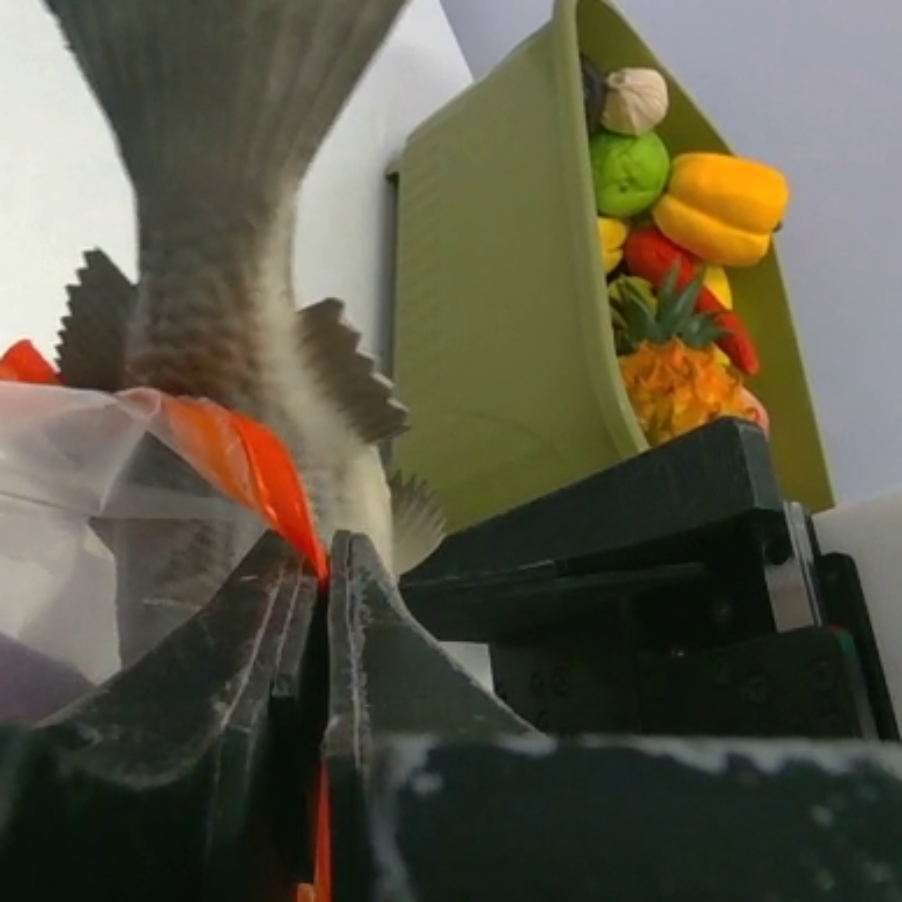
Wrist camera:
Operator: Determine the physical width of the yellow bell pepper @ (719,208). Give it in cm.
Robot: 7.5 centimetres.
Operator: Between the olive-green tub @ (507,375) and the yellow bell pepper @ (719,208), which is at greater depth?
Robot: The yellow bell pepper.
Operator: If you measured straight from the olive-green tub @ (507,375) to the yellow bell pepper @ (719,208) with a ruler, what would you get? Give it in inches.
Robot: 11.0 inches.
